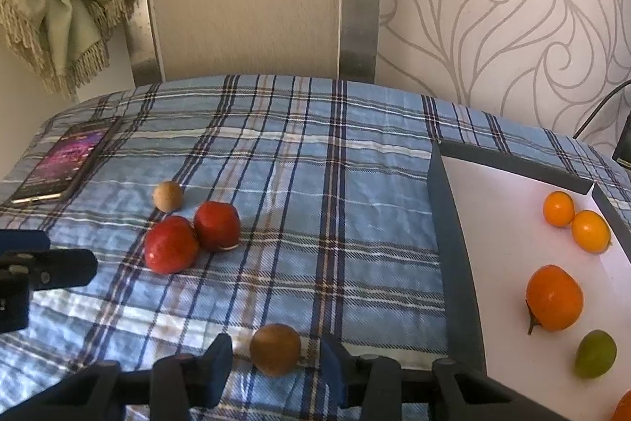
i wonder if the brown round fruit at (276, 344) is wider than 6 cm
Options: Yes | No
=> No
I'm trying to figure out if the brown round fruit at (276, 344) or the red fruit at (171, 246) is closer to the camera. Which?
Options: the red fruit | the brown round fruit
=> the brown round fruit
